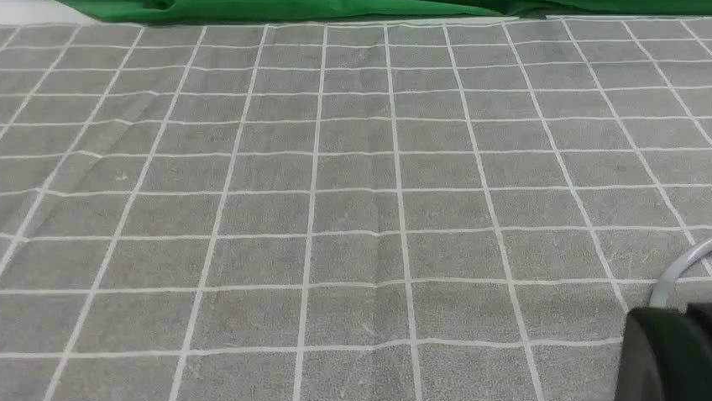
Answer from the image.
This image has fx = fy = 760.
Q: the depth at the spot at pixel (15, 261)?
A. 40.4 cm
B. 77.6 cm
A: A
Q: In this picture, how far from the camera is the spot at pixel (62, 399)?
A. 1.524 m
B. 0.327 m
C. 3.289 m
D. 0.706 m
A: B
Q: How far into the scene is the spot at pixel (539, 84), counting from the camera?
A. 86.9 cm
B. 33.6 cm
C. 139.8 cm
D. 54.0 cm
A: D
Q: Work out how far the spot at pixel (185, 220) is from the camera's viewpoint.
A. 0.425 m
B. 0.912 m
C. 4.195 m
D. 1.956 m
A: A
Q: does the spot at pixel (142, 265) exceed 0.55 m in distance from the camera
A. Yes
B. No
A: B
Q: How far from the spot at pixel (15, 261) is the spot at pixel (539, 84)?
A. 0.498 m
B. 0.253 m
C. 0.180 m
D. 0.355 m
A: D
